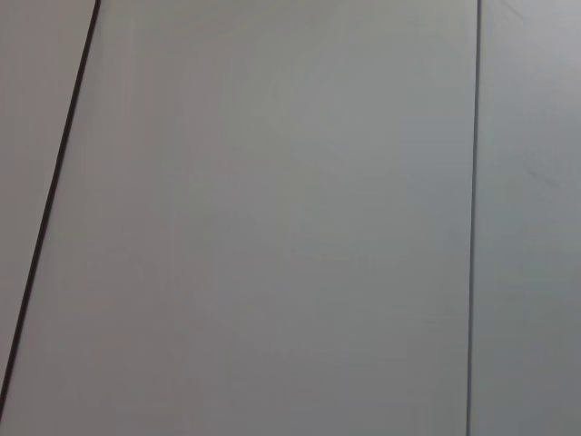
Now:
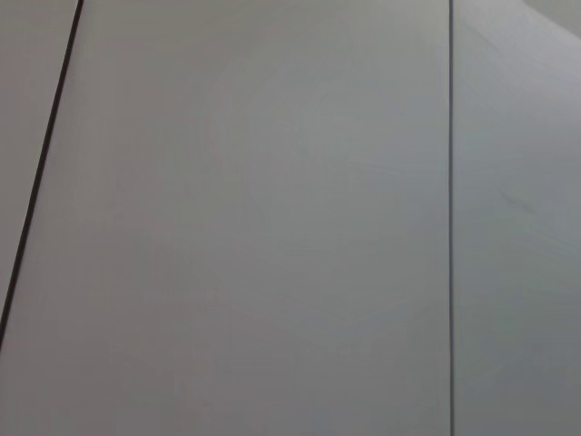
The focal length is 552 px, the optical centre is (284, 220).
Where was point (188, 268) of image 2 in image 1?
[211, 230]
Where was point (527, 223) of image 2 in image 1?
[551, 197]
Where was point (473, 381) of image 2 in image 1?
[491, 352]
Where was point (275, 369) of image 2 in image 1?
[296, 332]
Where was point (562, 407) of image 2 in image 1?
[580, 380]
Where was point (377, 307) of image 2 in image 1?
[397, 275]
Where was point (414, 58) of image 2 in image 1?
[441, 26]
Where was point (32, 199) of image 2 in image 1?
[59, 157]
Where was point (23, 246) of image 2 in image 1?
[50, 203]
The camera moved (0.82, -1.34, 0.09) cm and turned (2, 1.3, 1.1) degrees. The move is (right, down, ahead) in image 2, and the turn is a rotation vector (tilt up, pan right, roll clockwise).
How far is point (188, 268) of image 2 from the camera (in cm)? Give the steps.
In image 1: (211, 230)
Lens distortion: small
Without the rotation = (211, 230) rotated by (-2, -1.3, -1.1) degrees = (199, 251)
Shift in y = 251 - 268 = -17 px
Pixels from centre = 251 - 220 = 31 px
Depth = (focal length * move down - pixels from centre * move ahead) / shift = (552 * (-1.34) - 31 * 0.09) / (-17) = (-739.68 - 2.79) / (-17) = -742.47 / (-17) = 43.7 cm
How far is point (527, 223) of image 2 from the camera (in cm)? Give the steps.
In image 1: (551, 197)
Lens distortion: small
Without the rotation = (551, 197) rotated by (-2, -1.3, -1.1) degrees = (535, 211)
Shift in y = 211 - 223 = -12 px
Pixels from centre = 211 - 220 = -9 px
Depth = (focal length * move down - pixels from centre * move ahead) / shift = (552 * (-1.34) - (-9) * 0.09) / (-12) = (-739.68 - (-0.81)) / (-12) = -738.87 / (-12) = 61.6 cm
